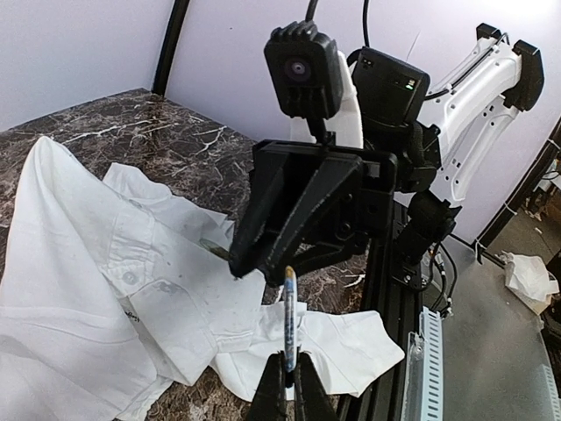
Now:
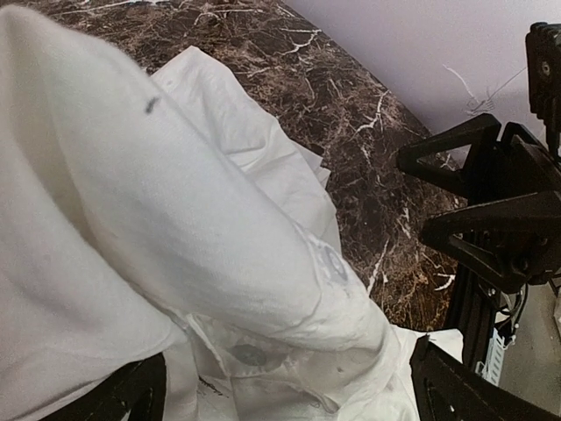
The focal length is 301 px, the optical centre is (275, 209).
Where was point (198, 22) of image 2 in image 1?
[132, 143]
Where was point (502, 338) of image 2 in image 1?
[437, 313]
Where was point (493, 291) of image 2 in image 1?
[408, 278]
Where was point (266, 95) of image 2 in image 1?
[186, 185]
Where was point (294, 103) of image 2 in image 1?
[207, 187]
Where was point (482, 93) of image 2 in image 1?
hidden
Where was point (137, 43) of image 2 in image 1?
[94, 166]
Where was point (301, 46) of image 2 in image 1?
[210, 144]
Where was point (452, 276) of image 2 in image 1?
[362, 275]
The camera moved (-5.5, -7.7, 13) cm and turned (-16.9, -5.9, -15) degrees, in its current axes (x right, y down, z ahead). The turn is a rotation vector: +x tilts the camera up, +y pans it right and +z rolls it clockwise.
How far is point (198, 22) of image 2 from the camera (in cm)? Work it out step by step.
Match in image 1: (132, 143)
Lens distortion: too large to triangulate
Depth ≈ 34.6 cm
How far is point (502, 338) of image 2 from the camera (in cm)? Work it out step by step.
Match in image 1: (437, 313)
Lens distortion: too large to triangulate
Depth ≈ 33.3 cm
